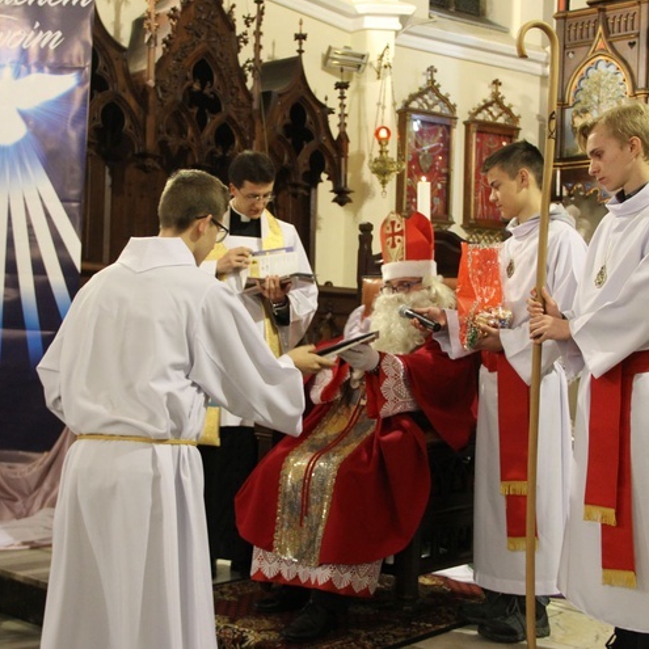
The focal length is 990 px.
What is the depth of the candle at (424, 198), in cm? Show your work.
Endpoints: (424, 176), (425, 217)
Actual span: about 29.7 cm
Apparent span = sqrt((425 - 424)^2 + (217 - 176)^2) = 41 px
Depth = focal length * actual span / apparent span = 990 * 29.7 / 41 = 717.1 cm
